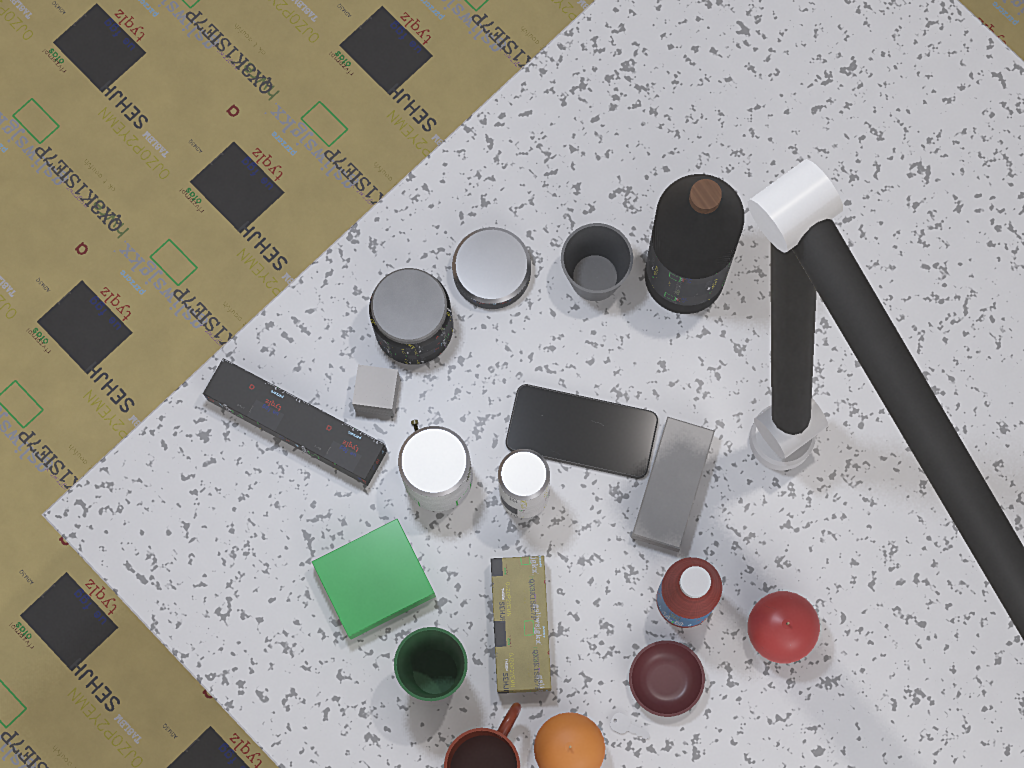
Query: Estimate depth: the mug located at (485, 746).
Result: That's 237 cm.
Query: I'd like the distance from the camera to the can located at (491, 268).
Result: That's 244 cm.
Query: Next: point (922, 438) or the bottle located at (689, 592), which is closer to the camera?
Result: Point (922, 438) is closest.
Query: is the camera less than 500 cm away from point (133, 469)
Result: yes
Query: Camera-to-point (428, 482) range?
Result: I'd say 232 cm.
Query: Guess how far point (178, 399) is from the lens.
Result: 245 cm from the camera.
